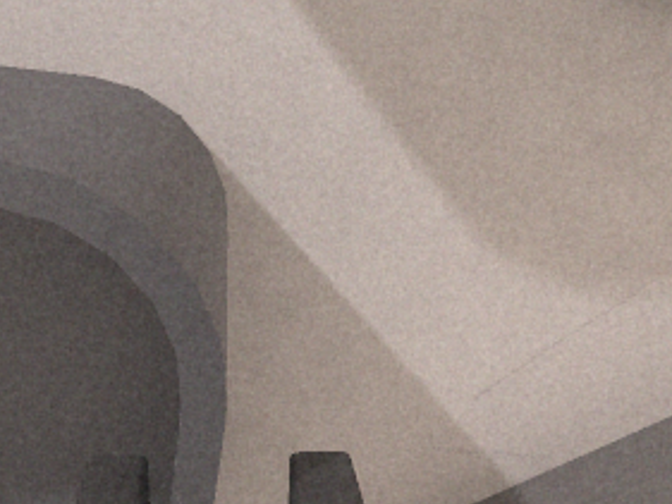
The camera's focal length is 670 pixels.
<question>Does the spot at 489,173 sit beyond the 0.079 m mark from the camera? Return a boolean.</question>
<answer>True</answer>
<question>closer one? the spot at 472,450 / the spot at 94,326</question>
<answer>Closer: the spot at 94,326</answer>
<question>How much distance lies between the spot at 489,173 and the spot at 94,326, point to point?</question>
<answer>Around 0.097 m, point to point.</answer>
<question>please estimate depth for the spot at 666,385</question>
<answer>About 0.188 m from the camera.</answer>
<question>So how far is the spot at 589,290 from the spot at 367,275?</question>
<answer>Estimated: 0.052 m.</answer>
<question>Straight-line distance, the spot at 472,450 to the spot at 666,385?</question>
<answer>Approximately 0.049 m.</answer>
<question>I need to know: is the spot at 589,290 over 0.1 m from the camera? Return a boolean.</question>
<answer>True</answer>
